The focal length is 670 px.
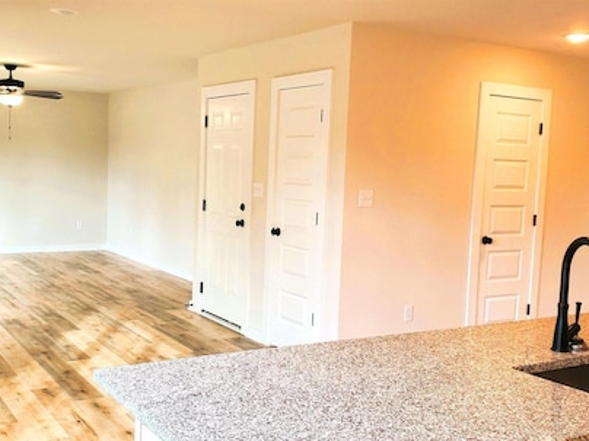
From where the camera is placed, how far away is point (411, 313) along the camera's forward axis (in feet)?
16.2

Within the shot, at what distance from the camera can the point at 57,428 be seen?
135 inches

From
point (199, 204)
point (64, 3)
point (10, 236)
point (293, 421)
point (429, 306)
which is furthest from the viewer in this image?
point (10, 236)

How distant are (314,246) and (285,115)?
1.04 meters

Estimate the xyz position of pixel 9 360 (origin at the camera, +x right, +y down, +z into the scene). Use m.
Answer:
(-1.98, 0.97, 4.53)

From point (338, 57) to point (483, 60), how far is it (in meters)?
1.25

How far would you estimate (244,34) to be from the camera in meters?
4.93

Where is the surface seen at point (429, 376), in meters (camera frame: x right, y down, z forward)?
(0.33, 0.39, 1.67)

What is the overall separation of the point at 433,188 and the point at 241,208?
5.37 ft

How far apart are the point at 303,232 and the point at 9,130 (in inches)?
247

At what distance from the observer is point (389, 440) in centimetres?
126

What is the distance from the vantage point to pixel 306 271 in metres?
4.87

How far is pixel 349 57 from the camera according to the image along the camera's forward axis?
443 centimetres

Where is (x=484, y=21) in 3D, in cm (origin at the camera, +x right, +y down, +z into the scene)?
(121, -127, 432)

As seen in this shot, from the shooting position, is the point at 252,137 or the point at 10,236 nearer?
the point at 252,137

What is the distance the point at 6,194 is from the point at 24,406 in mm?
6505

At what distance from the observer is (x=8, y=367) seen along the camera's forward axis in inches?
172

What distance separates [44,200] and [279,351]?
8.79 meters

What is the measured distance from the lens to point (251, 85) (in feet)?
17.7

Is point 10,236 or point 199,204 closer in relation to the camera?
point 199,204

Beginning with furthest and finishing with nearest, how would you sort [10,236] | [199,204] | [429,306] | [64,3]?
[10,236] > [199,204] > [429,306] > [64,3]

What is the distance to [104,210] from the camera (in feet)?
33.8

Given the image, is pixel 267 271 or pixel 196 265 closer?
pixel 267 271
